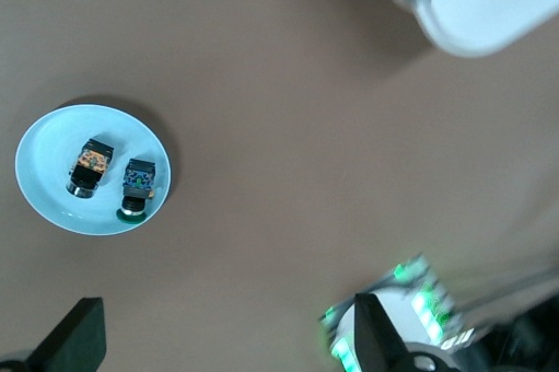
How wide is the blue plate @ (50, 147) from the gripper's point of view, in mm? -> 185 mm
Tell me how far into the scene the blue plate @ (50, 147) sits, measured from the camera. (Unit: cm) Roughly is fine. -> 52 cm
